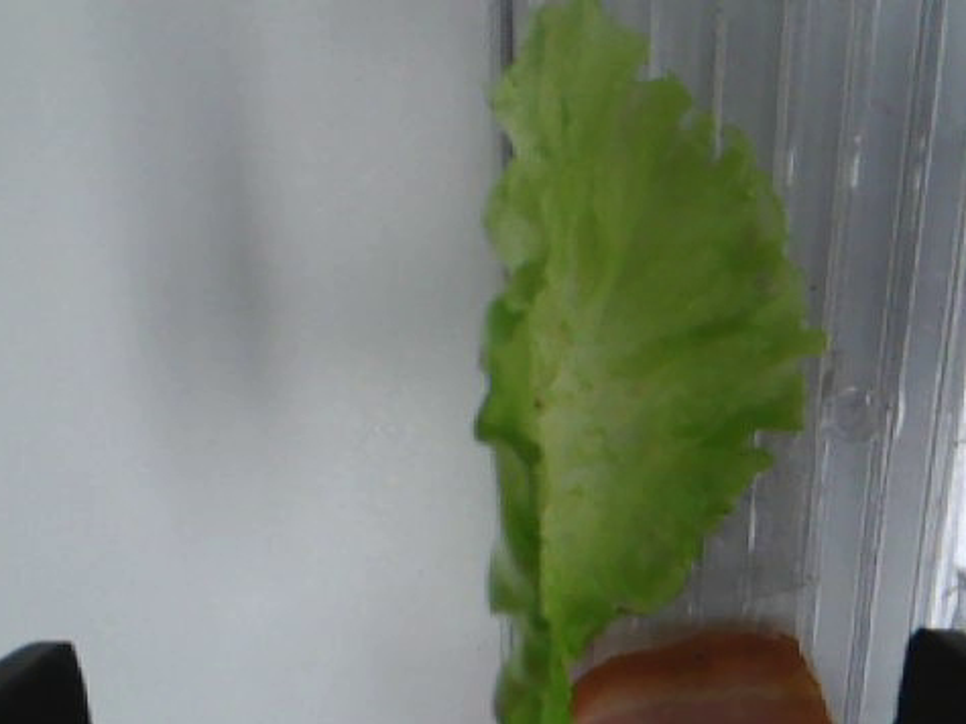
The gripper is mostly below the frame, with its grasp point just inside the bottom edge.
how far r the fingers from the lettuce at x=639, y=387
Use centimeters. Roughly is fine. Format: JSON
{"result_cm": 7}

